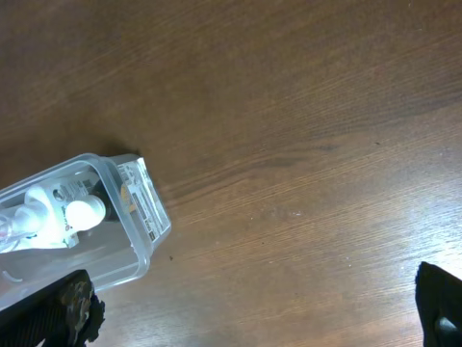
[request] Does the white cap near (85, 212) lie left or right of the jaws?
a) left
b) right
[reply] a)
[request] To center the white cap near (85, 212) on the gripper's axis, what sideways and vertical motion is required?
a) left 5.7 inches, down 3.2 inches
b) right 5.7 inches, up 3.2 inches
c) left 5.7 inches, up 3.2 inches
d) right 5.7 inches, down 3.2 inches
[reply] a)
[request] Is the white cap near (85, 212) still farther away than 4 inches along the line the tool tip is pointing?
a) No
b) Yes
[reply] b)
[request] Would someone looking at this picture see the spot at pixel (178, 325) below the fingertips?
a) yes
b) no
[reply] a)
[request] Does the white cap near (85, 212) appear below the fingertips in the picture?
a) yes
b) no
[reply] b)
